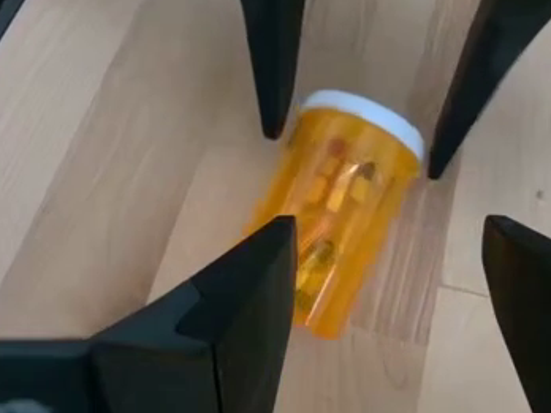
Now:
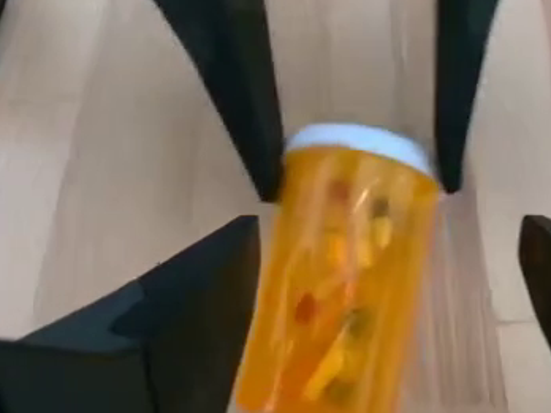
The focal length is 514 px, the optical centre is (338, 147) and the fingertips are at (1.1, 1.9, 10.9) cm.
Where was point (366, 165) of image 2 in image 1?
[367, 134]
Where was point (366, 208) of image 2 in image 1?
[356, 166]
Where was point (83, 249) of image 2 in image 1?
[113, 129]
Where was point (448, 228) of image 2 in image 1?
[424, 204]
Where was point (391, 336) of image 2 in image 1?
[352, 270]
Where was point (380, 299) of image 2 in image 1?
[350, 240]
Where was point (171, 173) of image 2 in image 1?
[205, 90]
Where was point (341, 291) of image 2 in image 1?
[320, 225]
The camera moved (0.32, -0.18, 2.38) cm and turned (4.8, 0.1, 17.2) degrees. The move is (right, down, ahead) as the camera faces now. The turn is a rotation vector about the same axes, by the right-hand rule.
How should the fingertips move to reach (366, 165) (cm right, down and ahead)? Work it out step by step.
Same point in image 1: (367, 134)
Lens distortion: too large to triangulate
Estimated depth ≈ 12.2 cm
Right of the camera = (x - centre x) * depth / focal length = (366 - 338) * 12.2 / 514 = 0.7 cm
Down from the camera = (y - centre y) * depth / focal length = (165 - 147) * 12.2 / 514 = 0.4 cm
From the fingertips = (right, down, depth) - fingertips = (0.7, 0.4, 12.2) - (1.1, 1.9, 10.9) = (-0.4, -1.5, 1.3) cm
Would the fingertips close on that exact spot? no
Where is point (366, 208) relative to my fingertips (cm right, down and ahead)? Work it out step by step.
Same point in image 1: (356, 166)
Lens distortion: small
With the camera's turn undone = (356, 166) rotated by (-4.8, -0.1, -17.2) degrees = (367, 203)
Disparity in y = 203 - 208 = -5 px, too small to triangulate
Estimated depth ≈ 12.0 cm
Right of the camera = (x - centre x) * depth / focal length = (366 - 338) * 12.0 / 514 = 0.7 cm
Down from the camera = (y - centre y) * depth / focal length = (208 - 147) * 12.0 / 514 = 1.4 cm
From the fingertips = (right, down, depth) - fingertips = (0.7, 1.4, 12.0) - (1.1, 1.9, 10.9) = (-0.4, -0.5, 1.1) cm
Would the fingertips close on that exact spot? maybe
